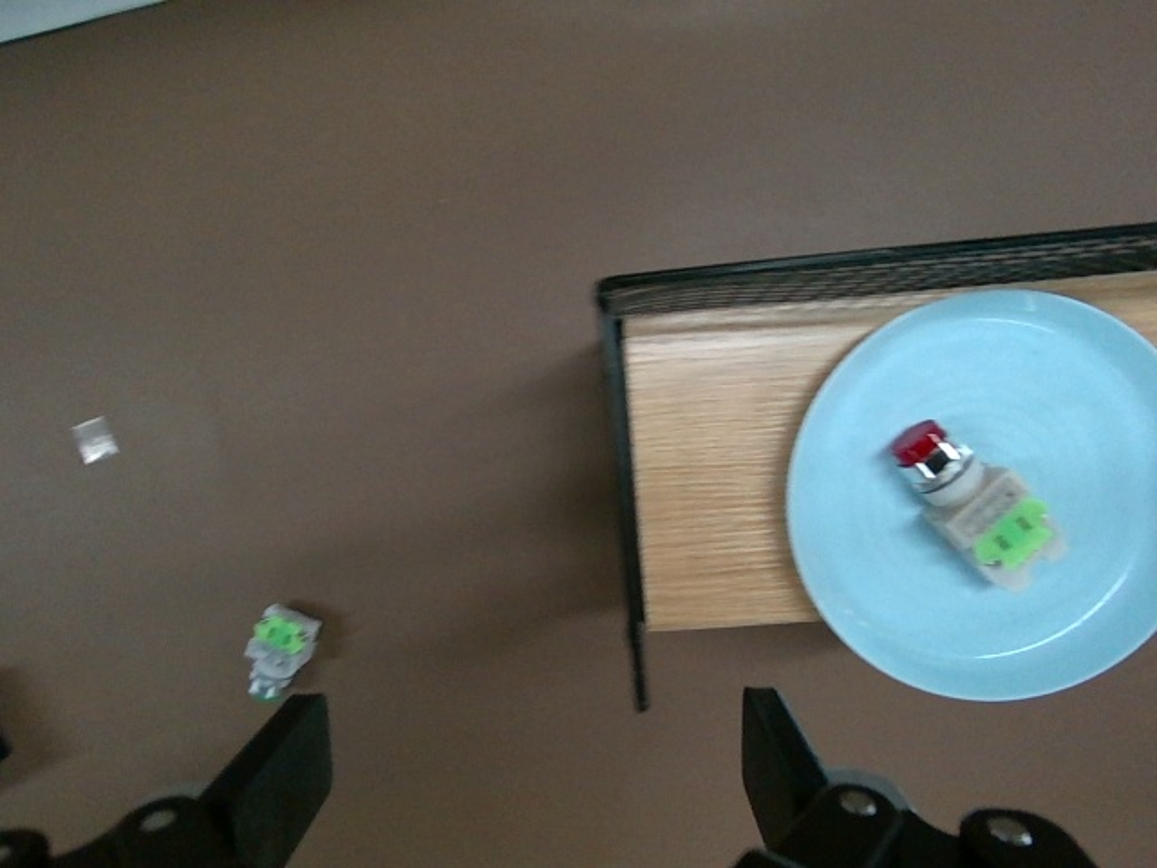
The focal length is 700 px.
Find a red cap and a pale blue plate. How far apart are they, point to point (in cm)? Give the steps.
Red cap: at (922, 438), depth ≈ 32.0 cm
Pale blue plate: at (1034, 378), depth ≈ 32.0 cm
Difference in the image plane ≈ 5.9 cm
Depth difference = 32.0 − 32.0 = 0.0 cm
Distance = √(difference in the image plane² + depth difference²) = √(5.9² + 0.0²) = 5.9 cm
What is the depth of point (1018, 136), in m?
0.465
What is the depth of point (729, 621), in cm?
34.1
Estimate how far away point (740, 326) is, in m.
0.325
